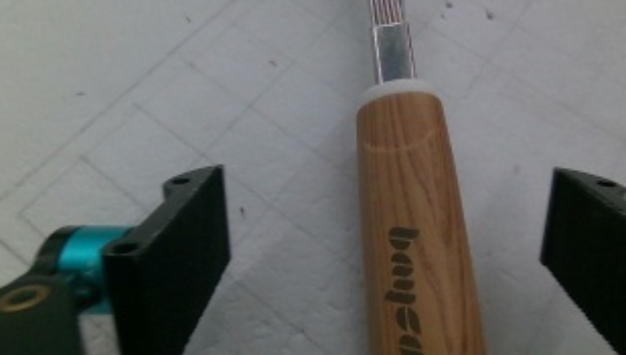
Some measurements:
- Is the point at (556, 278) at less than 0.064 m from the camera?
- No.
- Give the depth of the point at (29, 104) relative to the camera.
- 0.13 m.
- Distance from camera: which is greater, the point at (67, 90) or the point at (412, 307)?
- The point at (67, 90).
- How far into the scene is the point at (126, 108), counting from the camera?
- 0.13 m.
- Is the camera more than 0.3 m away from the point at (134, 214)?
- No.
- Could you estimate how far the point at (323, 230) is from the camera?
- 0.11 m.
